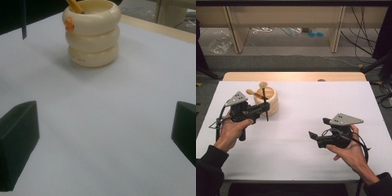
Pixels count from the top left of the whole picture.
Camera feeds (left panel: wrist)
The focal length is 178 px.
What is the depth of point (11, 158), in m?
0.070
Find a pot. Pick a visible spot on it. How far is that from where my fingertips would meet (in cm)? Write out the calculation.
Where the fingertips would meet: at (102, 108), depth: about 11.2 cm
Pot: at (93, 34), depth: about 29.4 cm
Forward = object depth - fingertip depth = 29.4 - 11.2 = 18.2 cm
Right of the fingertips: about -0.1 cm
Down from the fingertips: about -11.2 cm
Distance = sqrt(forward^2 + right^2 + down^2) = sqrt(18.2^2 + (-0.1)^2 + (-11.2)^2) = 21.4 cm
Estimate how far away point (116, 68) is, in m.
0.337
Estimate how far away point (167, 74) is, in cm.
31.4
